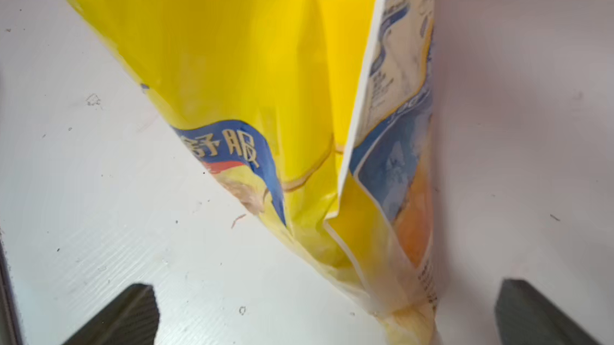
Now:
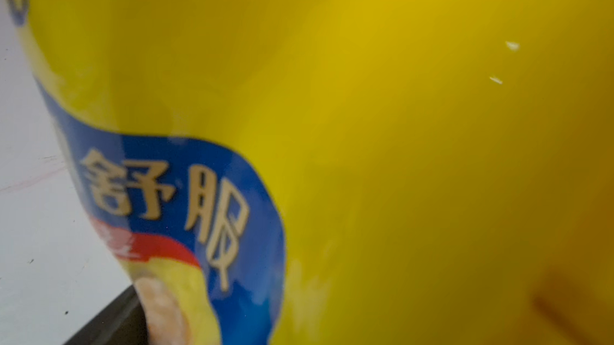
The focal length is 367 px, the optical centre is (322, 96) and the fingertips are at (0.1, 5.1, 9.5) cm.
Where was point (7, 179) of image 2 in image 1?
[136, 127]
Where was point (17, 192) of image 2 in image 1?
[145, 131]
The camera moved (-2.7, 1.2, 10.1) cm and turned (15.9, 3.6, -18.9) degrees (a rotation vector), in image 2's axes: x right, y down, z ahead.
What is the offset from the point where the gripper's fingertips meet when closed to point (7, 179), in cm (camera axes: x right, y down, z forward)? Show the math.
Same point in image 1: (136, 127)
Lens distortion: small
With the camera's turn undone = (136, 127) rotated by (-15.9, -3.6, 18.9) degrees = (81, 163)
Disparity in x = 81 - 7 = 74 px
Pixels from centre = 81 - 322 = -241 px
Depth = (focal length * move right - pixels from centre * move ahead) / disparity = (367 * (-2.7) - (-241) * 10.1) / 74 = (-990.9 - (-2434.1)) / 74 = 1443.2 / 74 = 19.5 cm
Right of the camera: about -16.7 cm
Down from the camera: about 4.2 cm
Offset = (right, down, depth) - fingertips = (-16.7, 4.2, 19.5) - (0.1, 5.1, 9.5) = (-16.8, -0.9, 10.0) cm
Between the fingers? no
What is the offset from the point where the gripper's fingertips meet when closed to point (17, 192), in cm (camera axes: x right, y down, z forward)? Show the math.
Same point in image 1: (145, 131)
Lens distortion: small
With the camera's turn undone = (145, 131) rotated by (-15.9, -3.6, 18.9) degrees = (88, 170)
Disparity in x = 88 - 17 = 71 px
Pixels from centre = 88 - 322 = -234 px
Depth = (focal length * move right - pixels from centre * move ahead) / disparity = (367 * (-2.7) - (-234) * 10.1) / 71 = (-990.9 - (-2363.4)) / 71 = 1372.5 / 71 = 19.3 cm
Right of the camera: about -16.1 cm
Down from the camera: about 4.7 cm
Offset = (right, down, depth) - fingertips = (-16.1, 4.7, 19.3) - (0.1, 5.1, 9.5) = (-16.2, -0.4, 9.8) cm
Between the fingers? no
